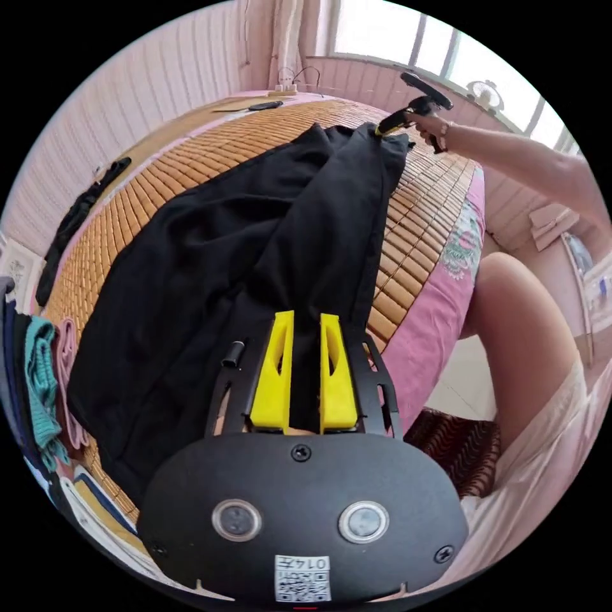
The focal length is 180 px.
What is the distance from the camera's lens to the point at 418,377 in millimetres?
194

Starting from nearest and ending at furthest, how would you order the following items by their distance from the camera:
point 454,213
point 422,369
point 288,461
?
point 288,461 < point 422,369 < point 454,213

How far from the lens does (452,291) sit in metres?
0.226

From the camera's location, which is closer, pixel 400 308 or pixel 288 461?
pixel 288 461

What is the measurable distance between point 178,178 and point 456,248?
0.637 metres

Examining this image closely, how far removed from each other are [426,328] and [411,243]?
13.6cm

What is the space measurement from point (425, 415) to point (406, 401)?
15.06 inches

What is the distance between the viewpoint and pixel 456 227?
26.6cm

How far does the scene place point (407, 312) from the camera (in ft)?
0.702

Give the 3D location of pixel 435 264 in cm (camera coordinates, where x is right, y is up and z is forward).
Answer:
(20.0, 7.5, 23.6)

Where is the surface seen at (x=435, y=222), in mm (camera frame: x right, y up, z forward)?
(240, 170, 263)

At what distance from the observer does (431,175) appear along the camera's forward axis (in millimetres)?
319

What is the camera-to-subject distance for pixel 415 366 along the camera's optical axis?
19.4 cm

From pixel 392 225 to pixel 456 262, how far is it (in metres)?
0.131

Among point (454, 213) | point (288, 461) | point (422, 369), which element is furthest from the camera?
point (454, 213)

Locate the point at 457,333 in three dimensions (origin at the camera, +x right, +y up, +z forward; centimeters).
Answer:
(23.6, -3.3, 22.7)

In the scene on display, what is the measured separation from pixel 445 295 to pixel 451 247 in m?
0.107

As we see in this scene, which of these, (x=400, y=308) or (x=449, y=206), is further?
(x=449, y=206)

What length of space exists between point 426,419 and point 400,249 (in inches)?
18.94

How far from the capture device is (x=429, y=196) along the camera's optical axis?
28.7cm

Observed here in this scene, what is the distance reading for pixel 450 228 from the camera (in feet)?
0.861

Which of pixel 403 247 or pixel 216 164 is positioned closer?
pixel 403 247

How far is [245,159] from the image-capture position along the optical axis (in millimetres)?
310
